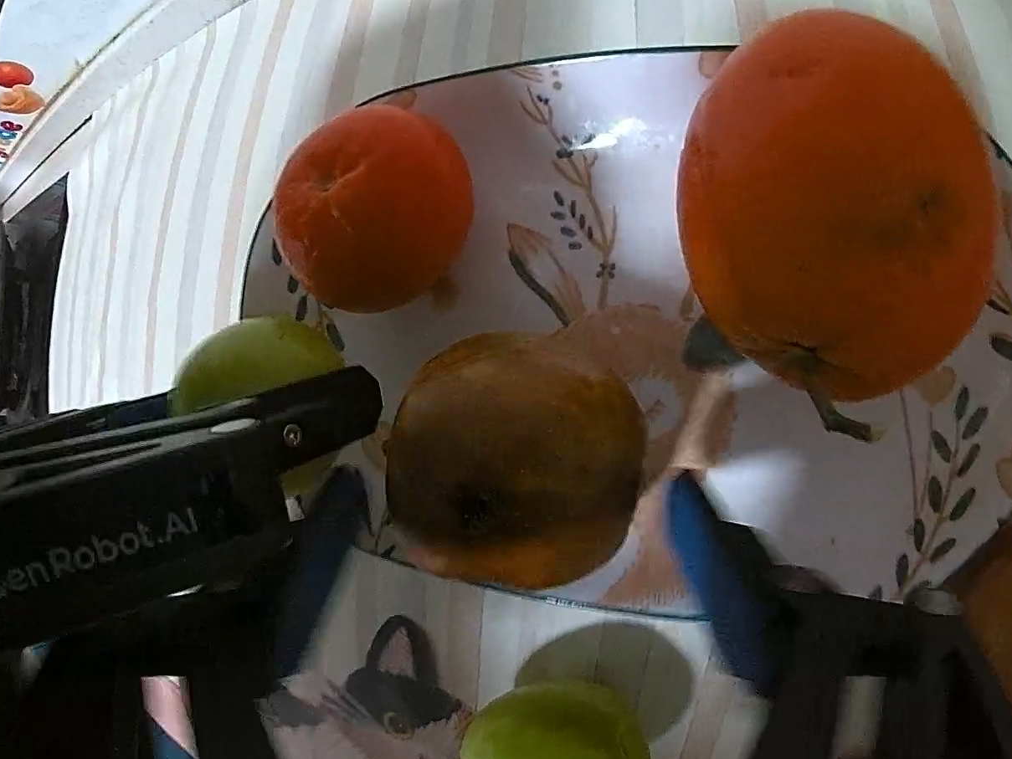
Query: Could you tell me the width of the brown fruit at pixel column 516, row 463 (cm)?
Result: 5.6
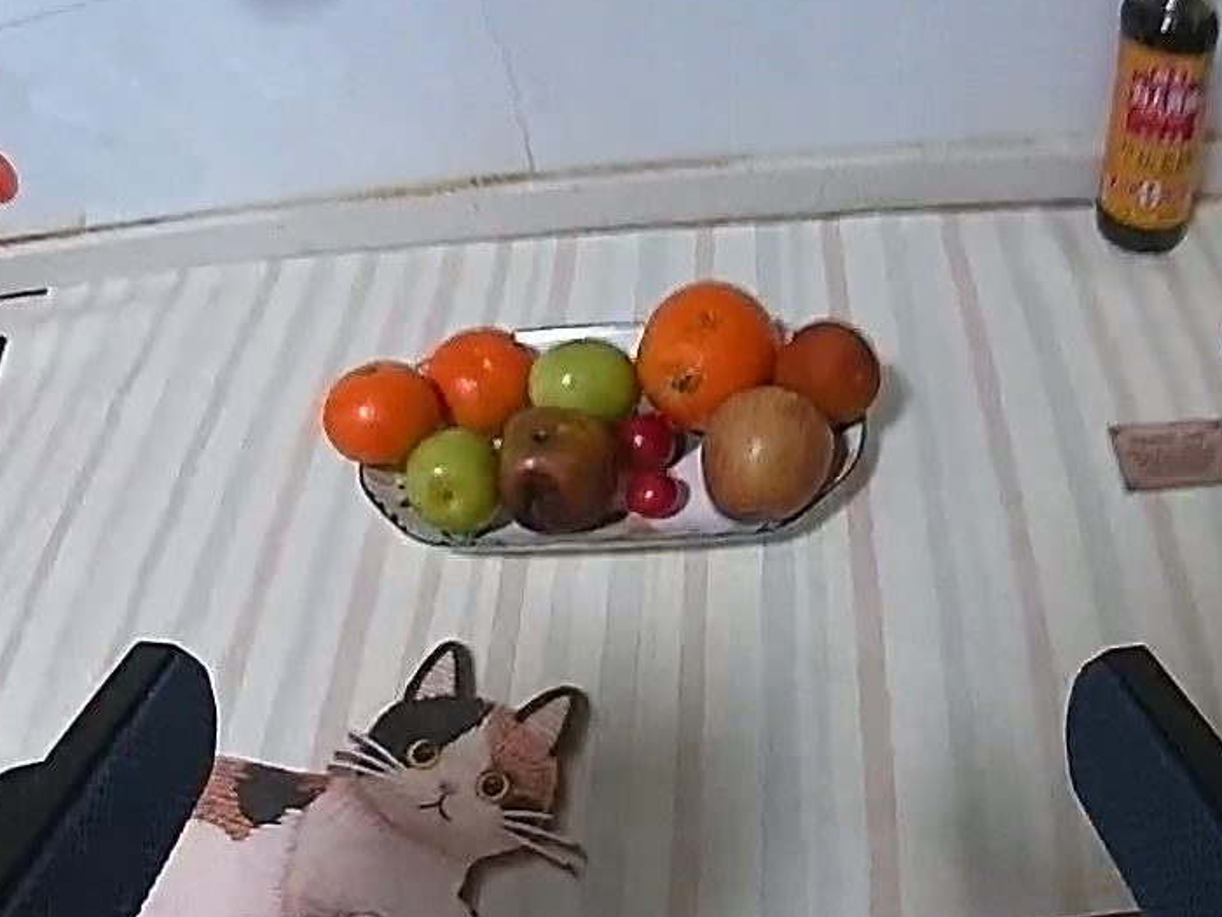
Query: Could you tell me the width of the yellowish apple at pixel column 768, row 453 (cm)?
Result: 6.4
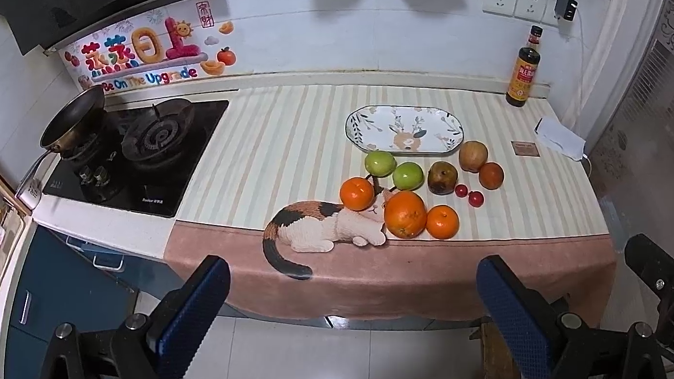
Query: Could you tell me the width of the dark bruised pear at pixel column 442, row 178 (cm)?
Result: 6.2
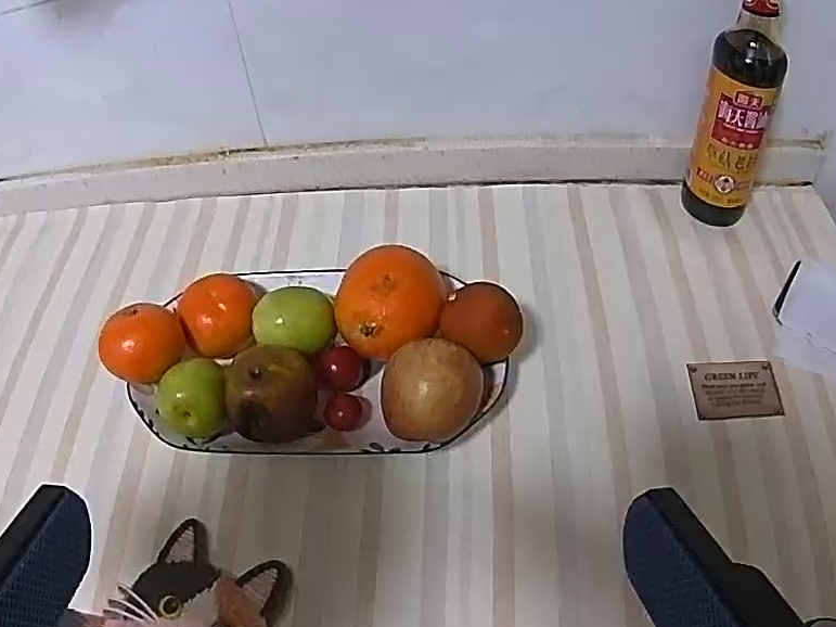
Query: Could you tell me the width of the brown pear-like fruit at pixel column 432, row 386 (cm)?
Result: 6.6
